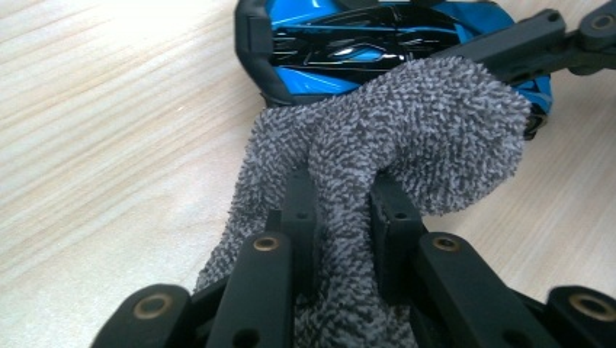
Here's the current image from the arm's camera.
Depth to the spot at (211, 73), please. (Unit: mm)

The depth is 143 millimeters.

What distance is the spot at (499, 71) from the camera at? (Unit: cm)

The camera is 10.3 centimeters from the spot at (499, 71).

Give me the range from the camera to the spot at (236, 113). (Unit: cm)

The camera is 13.8 centimeters from the spot at (236, 113).

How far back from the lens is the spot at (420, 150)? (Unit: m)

Estimated at 0.083 meters.

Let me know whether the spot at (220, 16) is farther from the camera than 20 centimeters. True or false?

false

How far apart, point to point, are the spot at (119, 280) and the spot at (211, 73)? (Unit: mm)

It's about 93 millimeters.

